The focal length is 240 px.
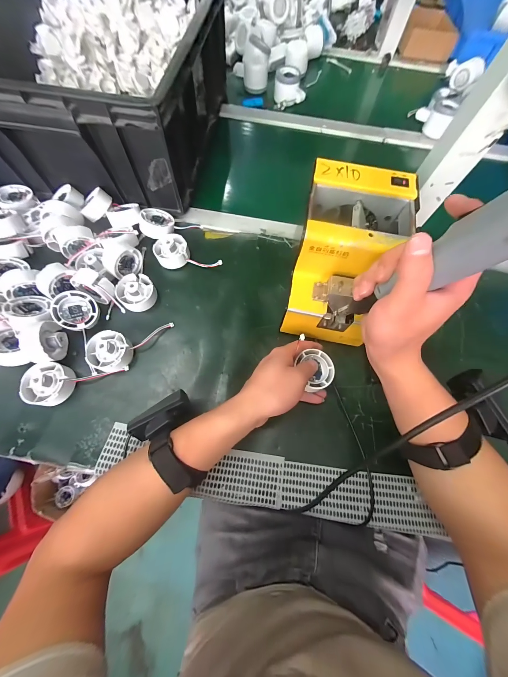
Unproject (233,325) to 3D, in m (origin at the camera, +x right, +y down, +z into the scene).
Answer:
(-0.032, -0.021, 0.379)

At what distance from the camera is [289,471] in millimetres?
308

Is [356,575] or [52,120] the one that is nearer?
[52,120]

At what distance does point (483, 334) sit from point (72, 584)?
60.6 centimetres

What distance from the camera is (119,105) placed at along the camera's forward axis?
297 mm

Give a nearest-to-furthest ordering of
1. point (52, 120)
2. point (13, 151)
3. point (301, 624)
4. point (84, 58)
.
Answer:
point (301, 624), point (52, 120), point (13, 151), point (84, 58)

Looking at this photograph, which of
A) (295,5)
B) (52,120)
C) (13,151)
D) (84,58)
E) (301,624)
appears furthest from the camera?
(295,5)

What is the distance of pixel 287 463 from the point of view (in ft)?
1.02

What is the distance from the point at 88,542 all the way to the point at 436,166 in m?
0.56

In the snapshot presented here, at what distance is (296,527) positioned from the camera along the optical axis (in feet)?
1.45

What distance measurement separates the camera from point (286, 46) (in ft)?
2.04

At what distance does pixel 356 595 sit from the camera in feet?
1.21

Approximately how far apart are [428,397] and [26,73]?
2.660 ft

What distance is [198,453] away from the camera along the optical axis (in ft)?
0.81

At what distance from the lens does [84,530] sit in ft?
0.75

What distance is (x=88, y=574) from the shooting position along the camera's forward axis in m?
0.23

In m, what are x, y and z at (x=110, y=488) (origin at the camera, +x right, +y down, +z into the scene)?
(-0.145, 0.152, 0.248)

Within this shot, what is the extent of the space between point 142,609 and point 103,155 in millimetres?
1337

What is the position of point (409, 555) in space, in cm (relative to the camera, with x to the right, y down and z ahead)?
(26.8, 37.3, 42.1)

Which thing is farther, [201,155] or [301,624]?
[201,155]

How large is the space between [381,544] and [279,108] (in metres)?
0.93

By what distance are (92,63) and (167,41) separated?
0.15 m

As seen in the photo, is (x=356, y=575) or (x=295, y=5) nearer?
(x=356, y=575)
